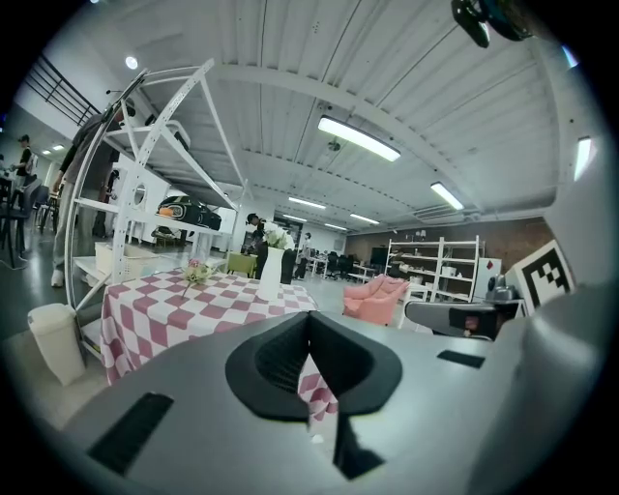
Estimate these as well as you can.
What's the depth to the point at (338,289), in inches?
168.4 inches

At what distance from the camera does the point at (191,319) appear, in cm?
31.6 centimetres

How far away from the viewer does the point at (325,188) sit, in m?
4.044 metres

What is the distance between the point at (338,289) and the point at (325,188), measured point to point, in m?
3.051 metres

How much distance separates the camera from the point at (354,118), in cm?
158.1 centimetres

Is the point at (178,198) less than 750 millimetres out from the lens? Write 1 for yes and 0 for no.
0

